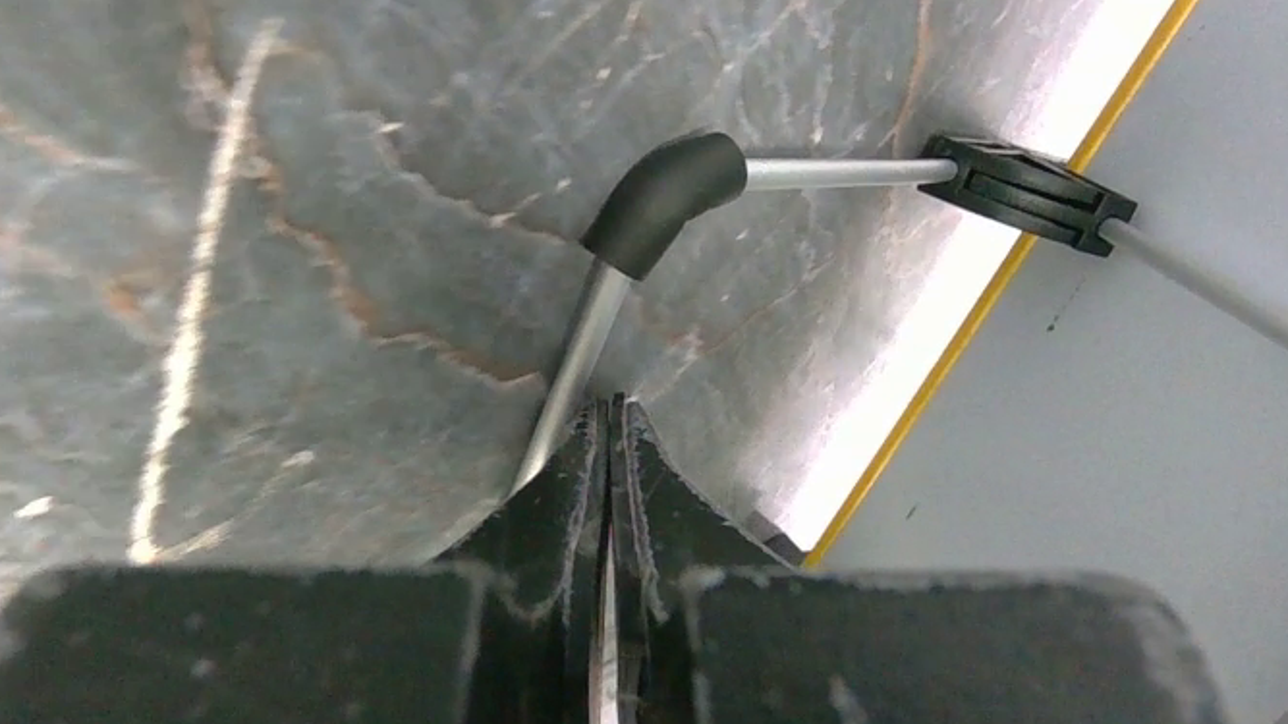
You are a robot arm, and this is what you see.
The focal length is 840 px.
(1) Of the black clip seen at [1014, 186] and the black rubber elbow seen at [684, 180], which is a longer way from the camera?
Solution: The black clip lies farther out.
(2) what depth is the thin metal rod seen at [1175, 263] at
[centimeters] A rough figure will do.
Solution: The thin metal rod seen at [1175, 263] sits about 21 centimeters away.
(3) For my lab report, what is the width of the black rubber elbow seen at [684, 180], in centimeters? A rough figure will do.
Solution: I'd put it at 1 centimeter.
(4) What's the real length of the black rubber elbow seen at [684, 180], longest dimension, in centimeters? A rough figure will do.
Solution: Probably 3 centimeters.
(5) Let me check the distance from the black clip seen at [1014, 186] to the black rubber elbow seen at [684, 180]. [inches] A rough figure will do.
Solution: I'd say 4 inches.
